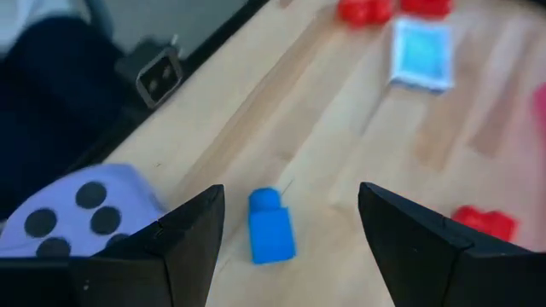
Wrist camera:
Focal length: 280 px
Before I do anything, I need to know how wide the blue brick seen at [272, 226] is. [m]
0.034 m
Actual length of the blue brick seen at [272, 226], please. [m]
0.059 m
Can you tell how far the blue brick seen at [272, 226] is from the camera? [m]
0.214 m
